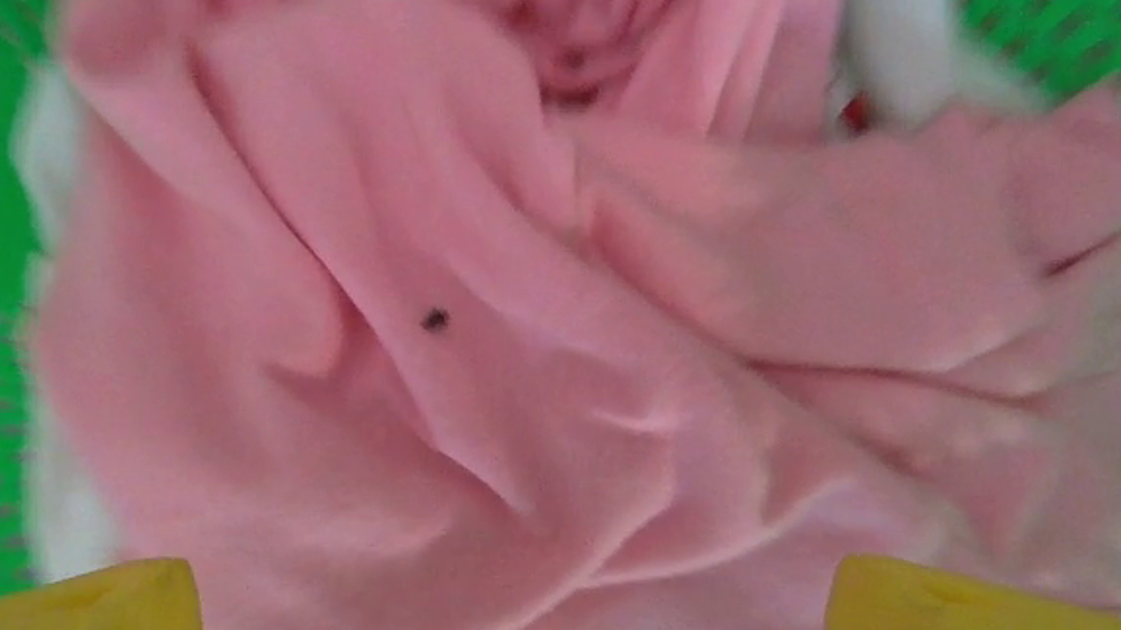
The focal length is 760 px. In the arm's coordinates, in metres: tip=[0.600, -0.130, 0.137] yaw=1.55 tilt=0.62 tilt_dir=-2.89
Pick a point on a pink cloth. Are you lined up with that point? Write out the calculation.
Pink cloth: pixel (493, 88)
Where the gripper would land, going straight down: (556, 536)
Gap right in the picture ≈ -0.012 m
Gap up in the picture ≈ 0.086 m
Picture right, in the arm's axes = (cos(yaw), sin(yaw)) = (cos(1.55), sin(1.55)) = (0.021, 1.000)
Picture up, in the arm's axes = (-sin(yaw), cos(yaw)) = (-1.000, 0.021)
Move = gap right × picture right + gap up × picture up = -0.012 × (0.021, 1.000) + 0.086 × (-1.000, 0.021) = (-0.086, -0.010) m
Target = tip + move = (0.600, -0.130) + (-0.086, -0.010) = (0.514, -0.140) m
Distance to move = √((-0.086)² + (-0.010)²) = 0.087 m
Lined up (within 0.02 m)? 0.087 ≥ 0.02, so no
